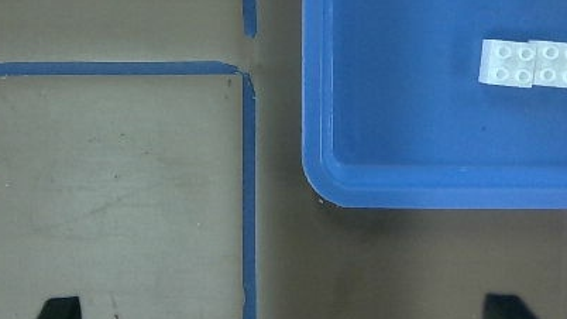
In this picture, the white block near [508, 61] is left of the gripper or right?
Right

Determine the axial distance between the fingertips and the white block near [508, 61].
31.2cm

